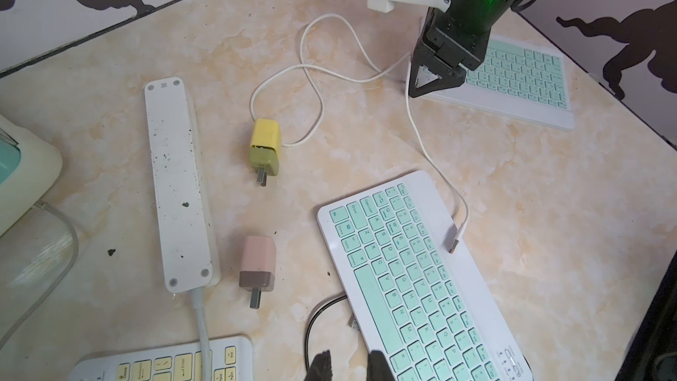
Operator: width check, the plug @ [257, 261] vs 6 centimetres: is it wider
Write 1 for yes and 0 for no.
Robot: 0
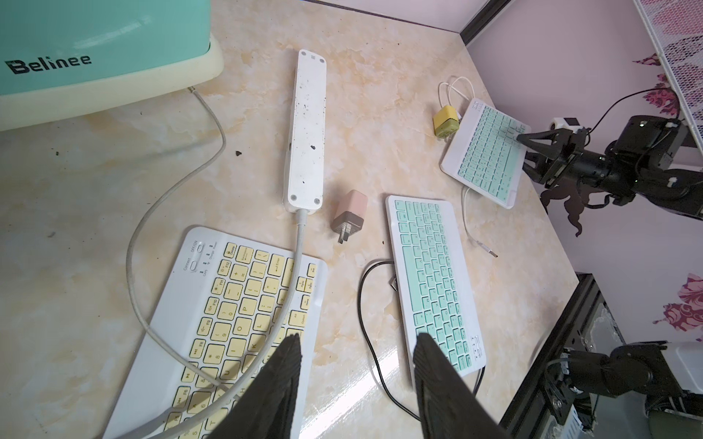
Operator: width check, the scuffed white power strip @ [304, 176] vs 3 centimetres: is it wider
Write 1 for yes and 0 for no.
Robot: 1
